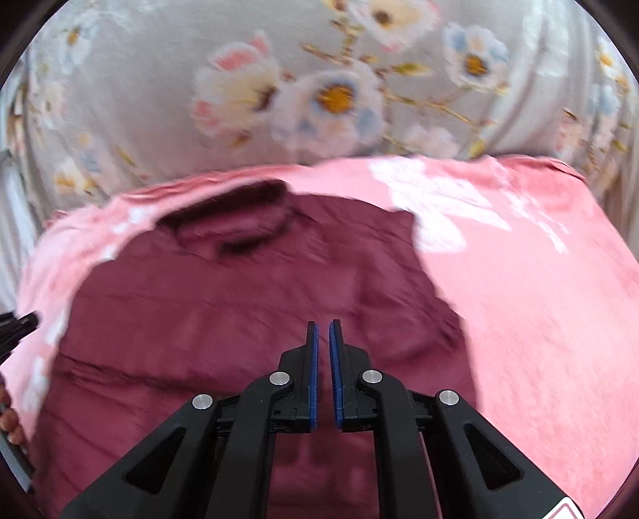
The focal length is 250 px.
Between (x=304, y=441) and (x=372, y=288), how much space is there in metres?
0.13

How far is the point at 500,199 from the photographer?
361 millimetres

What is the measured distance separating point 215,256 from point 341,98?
0.34 metres

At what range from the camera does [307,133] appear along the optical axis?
16.34 inches

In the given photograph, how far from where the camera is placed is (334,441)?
12.3cm

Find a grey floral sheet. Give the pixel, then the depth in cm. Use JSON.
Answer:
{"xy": [319, 100], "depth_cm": 36.0}

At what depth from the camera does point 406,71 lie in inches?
12.78

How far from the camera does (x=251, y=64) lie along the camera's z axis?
0.930 ft

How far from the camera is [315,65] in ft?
1.00

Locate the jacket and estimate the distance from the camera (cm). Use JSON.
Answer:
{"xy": [223, 319], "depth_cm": 21.6}

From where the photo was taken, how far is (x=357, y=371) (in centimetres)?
8.2

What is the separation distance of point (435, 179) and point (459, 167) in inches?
3.65

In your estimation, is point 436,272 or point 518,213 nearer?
point 436,272

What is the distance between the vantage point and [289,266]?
253 millimetres

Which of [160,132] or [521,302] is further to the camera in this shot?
[160,132]

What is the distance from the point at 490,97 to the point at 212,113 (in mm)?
547

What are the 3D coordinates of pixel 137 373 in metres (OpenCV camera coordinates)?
(-0.174, 0.100, 0.169)

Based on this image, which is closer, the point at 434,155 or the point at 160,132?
the point at 160,132

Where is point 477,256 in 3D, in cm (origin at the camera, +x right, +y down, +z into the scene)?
(18.5, -1.3, 25.1)

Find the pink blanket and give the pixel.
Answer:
[539, 299]
